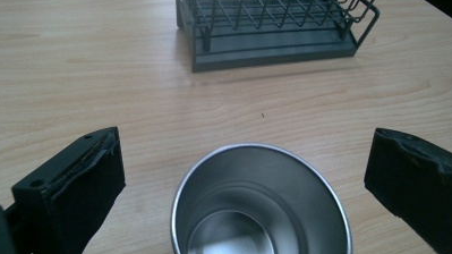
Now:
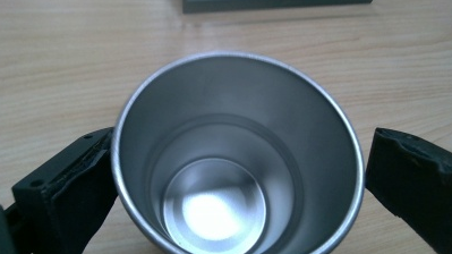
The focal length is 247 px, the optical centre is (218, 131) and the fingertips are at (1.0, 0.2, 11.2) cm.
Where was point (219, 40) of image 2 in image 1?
[225, 97]
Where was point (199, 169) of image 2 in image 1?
[216, 220]
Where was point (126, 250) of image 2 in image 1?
out of view
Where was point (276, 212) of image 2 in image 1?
out of view
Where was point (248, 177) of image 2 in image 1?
[258, 226]
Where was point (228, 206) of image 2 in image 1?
out of view
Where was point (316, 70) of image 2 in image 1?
[311, 123]
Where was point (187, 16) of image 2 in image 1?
[196, 75]
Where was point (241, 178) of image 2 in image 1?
[252, 228]
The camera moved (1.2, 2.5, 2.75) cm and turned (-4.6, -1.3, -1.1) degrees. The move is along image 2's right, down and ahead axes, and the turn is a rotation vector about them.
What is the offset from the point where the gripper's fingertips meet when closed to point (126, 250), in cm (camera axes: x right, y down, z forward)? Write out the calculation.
Same point in image 1: out of view, so can't triangulate
Estimated depth: about 13.3 cm
Right of the camera = (x - centre x) * depth / focal length = (126 - 218) * 13.3 / 247 = -5.0 cm
Down from the camera = (y - centre y) * depth / focal length = (250 - 131) * 13.3 / 247 = 6.4 cm
From the fingertips = (right, down, depth) - fingertips = (-5.0, 6.4, 13.3) - (1.0, 0.2, 11.2) = (-6.0, 6.2, 2.1) cm
Between the fingers? no
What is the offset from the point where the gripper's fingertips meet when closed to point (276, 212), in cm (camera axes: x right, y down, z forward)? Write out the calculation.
Same point in image 1: out of view, so can't triangulate
Estimated depth: about 10.2 cm
Right of the camera = (x - centre x) * depth / focal length = (276 - 218) * 10.2 / 247 = 2.4 cm
Down from the camera = (y - centre y) * depth / focal length = (212 - 131) * 10.2 / 247 = 3.3 cm
From the fingertips = (right, down, depth) - fingertips = (2.4, 3.3, 10.2) - (1.0, 0.2, 11.2) = (1.4, 3.1, -1.0) cm
Between the fingers? no
